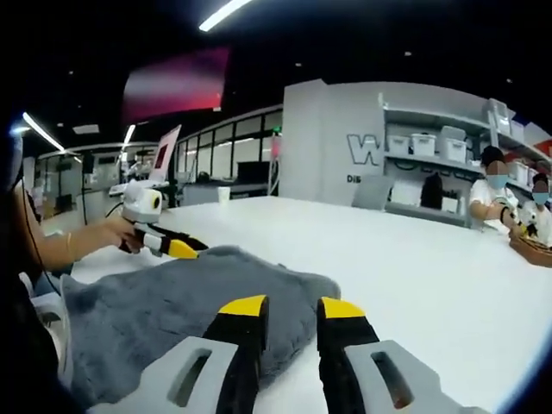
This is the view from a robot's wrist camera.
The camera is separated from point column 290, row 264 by 13 inches.
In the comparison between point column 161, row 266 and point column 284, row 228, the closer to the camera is point column 161, row 266.
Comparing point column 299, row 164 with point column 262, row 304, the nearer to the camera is point column 262, row 304.
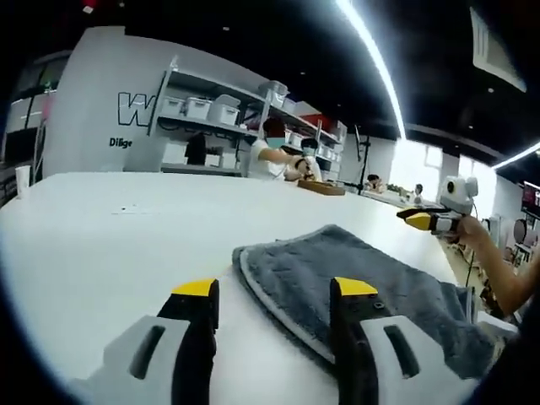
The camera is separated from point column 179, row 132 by 89 inches.
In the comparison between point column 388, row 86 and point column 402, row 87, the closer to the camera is point column 388, row 86.
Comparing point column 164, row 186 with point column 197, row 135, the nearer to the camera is point column 164, row 186.
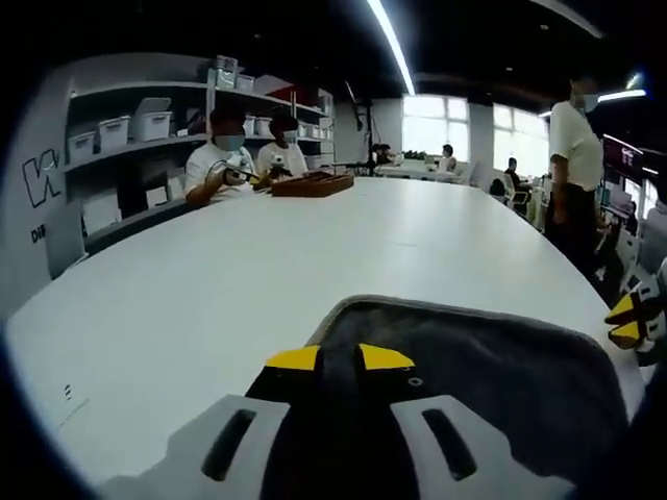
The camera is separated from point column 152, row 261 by 13 inches.
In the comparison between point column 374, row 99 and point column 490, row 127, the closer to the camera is point column 490, row 127.
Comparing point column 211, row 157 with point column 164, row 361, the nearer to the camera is point column 164, row 361.
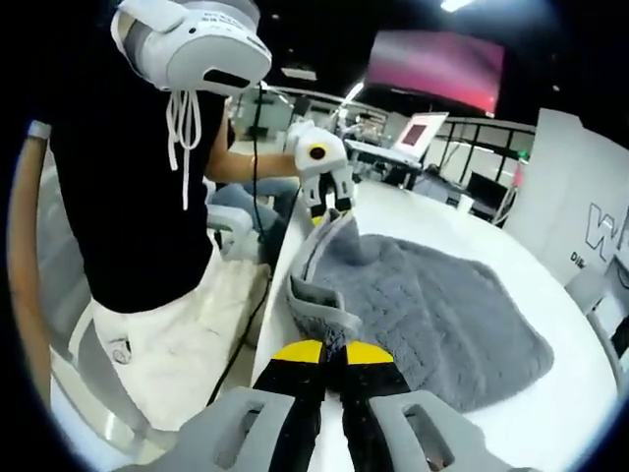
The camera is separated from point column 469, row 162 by 137 inches.
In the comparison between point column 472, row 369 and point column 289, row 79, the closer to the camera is point column 472, row 369.
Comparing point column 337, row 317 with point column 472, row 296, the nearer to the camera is point column 337, row 317.
